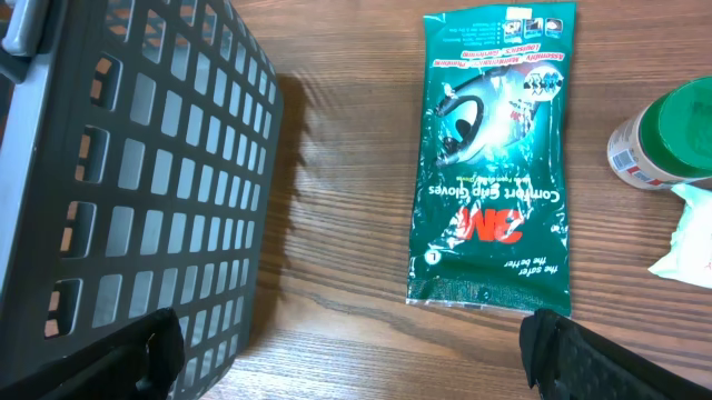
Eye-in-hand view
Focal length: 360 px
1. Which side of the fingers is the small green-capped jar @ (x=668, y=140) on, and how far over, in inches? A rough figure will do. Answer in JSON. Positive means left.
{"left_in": -8}
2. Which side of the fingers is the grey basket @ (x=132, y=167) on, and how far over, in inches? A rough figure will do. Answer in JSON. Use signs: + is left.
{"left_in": 5}
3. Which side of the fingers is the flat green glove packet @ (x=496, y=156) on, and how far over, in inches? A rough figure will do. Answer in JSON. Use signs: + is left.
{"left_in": -5}
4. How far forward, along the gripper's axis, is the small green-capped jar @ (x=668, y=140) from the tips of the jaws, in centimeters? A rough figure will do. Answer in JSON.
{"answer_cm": 17}
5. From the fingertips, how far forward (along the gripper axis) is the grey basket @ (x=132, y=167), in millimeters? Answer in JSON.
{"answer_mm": 109}
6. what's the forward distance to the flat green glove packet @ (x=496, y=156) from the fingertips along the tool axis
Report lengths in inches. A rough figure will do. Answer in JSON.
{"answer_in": 10}
